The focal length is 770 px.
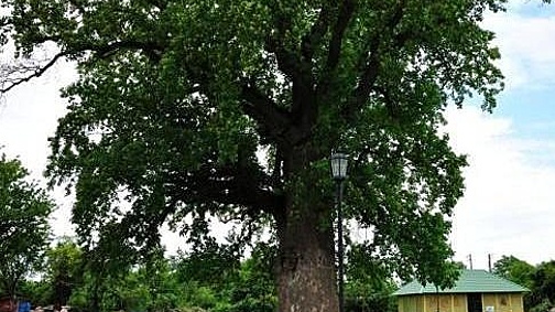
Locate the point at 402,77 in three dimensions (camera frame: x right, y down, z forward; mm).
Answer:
(3549, -2220, 21784)

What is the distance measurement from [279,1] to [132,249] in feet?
32.9

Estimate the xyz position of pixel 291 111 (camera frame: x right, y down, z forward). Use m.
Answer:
(0.39, -1.24, 21.61)

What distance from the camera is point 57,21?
20465 mm

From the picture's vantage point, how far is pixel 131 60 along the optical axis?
75.9ft

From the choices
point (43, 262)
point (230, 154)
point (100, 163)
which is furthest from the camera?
point (43, 262)

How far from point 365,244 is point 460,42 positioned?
6.39m

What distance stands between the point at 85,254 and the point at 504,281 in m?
29.8

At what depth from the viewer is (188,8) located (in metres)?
17.3

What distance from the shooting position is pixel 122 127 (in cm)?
2157

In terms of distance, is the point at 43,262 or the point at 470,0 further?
the point at 43,262

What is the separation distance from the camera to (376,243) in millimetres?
21652

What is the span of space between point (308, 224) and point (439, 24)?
624cm

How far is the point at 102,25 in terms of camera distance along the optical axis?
65.5ft

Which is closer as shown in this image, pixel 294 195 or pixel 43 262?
pixel 294 195

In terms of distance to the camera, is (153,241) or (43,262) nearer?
(153,241)

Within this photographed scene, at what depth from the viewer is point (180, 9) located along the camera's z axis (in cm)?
1792

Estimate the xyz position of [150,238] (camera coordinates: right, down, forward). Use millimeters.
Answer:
(-3938, 2557, 23901)

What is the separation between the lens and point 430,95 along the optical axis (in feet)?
70.2

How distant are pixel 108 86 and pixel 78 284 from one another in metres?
23.5

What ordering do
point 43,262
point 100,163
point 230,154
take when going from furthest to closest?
point 43,262, point 100,163, point 230,154

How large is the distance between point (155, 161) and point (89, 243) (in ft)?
14.5

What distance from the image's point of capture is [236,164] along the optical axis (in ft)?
72.0
